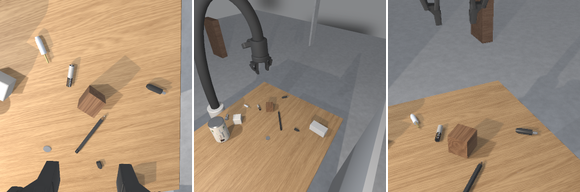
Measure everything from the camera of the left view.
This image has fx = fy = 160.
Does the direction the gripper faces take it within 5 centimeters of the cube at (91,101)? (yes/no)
Yes
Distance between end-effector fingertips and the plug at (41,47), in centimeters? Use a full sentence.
The plug at (41,47) sits 25.5 centimeters from the gripper's fingertips.
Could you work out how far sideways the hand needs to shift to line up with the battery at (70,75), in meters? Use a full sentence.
With respect to the gripper tips, the lateral displacement of the battery at (70,75) is 0.045 meters to the left.
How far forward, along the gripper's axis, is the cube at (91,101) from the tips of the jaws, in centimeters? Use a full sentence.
The forward distance from the fingertips along the gripper's axis to the cube at (91,101) is 20.0 centimeters.
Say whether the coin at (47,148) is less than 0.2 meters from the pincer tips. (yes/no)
No
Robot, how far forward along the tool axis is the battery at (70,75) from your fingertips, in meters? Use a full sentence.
The gripper's remaining advance to be level with the battery at (70,75) is 0.229 meters.
